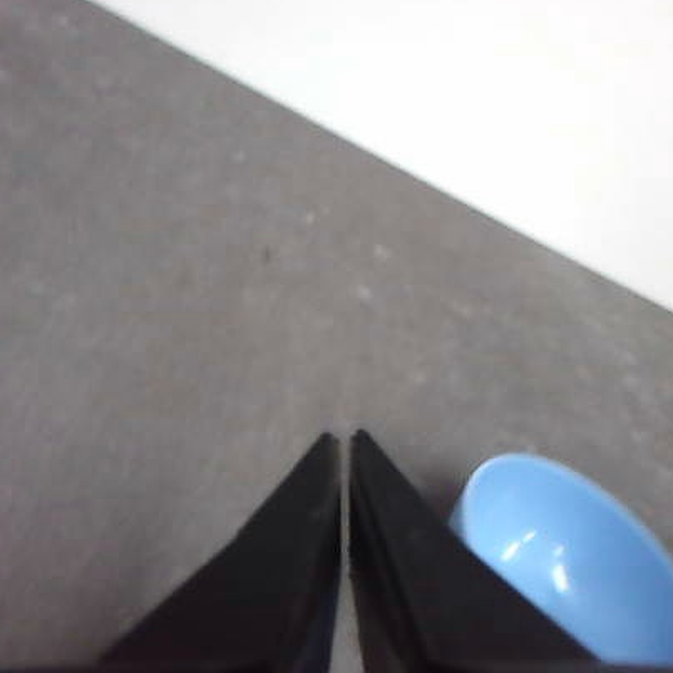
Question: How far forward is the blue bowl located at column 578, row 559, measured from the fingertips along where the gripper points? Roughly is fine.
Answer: 21 centimeters

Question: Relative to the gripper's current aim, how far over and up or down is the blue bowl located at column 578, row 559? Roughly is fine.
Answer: Right: 12 centimeters / down: 20 centimeters

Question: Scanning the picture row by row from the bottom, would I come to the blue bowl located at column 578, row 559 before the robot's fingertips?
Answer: Yes

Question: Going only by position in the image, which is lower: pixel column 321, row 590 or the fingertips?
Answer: Pixel column 321, row 590

